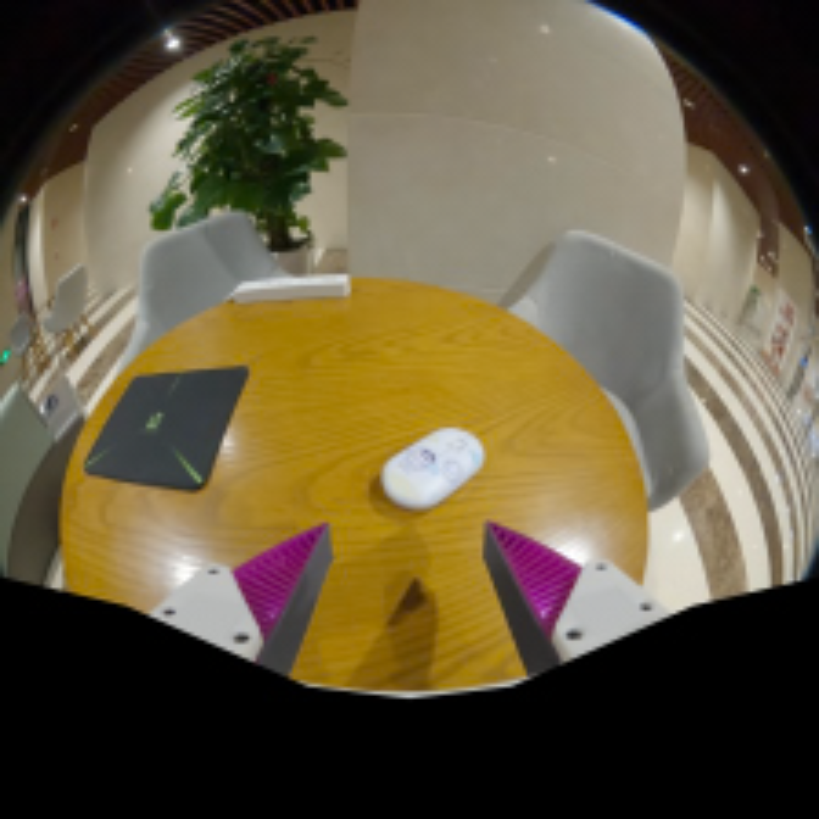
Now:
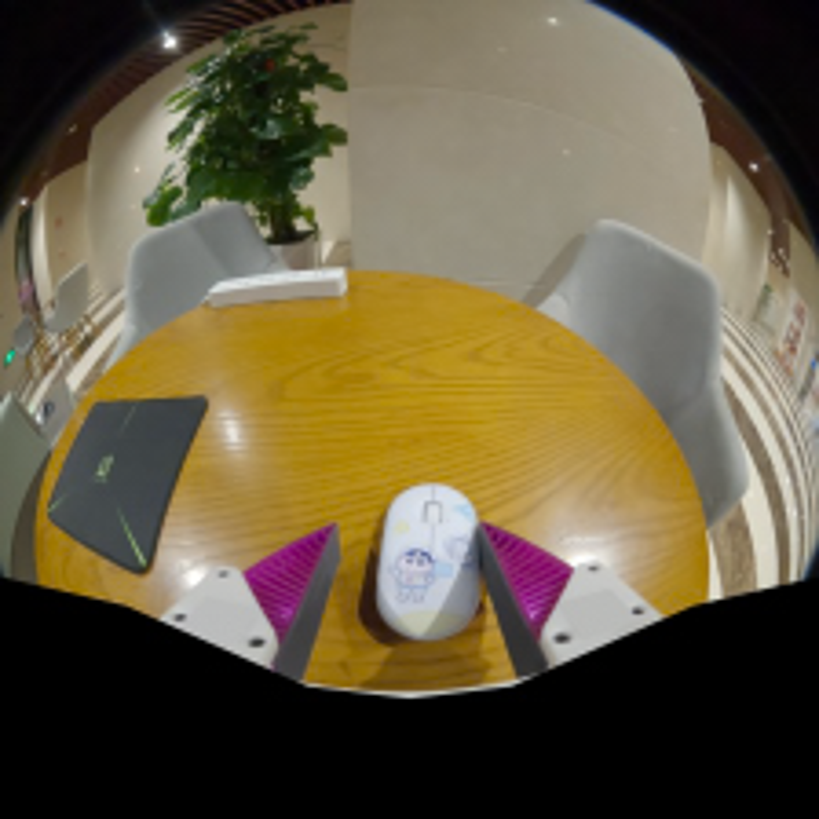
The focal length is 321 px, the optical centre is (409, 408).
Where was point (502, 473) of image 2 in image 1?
[466, 412]
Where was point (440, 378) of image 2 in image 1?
[423, 354]
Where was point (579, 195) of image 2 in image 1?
[551, 209]
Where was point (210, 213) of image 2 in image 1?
[218, 221]
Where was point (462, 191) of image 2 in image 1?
[445, 208]
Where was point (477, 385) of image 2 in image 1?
[449, 359]
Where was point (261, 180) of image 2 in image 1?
[263, 191]
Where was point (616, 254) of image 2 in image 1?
[582, 260]
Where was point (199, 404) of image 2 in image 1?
[241, 372]
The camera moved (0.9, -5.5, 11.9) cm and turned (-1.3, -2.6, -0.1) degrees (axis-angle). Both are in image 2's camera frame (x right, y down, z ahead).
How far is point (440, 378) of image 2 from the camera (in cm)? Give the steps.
Same point in image 1: (423, 354)
Lens distortion: small
Without the rotation = (423, 354) rotated by (1.3, 2.6, 0.1) degrees = (438, 346)
Parallax in y = 346 - 378 = -32 px
Pixels from centre = 346 - 408 = -62 px
Depth = (focal length * move down - pixels from centre * move ahead) / parallax = (321 * (-5.5) - (-62) * 11.9) / (-32) = (-1765.5 - (-737.8)) / (-32) = -1027.7 / (-32) = 32.1 cm
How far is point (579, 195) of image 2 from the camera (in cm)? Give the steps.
Same point in image 1: (551, 209)
Lens distortion: too large to triangulate
Estimated depth ~ 71.2 cm
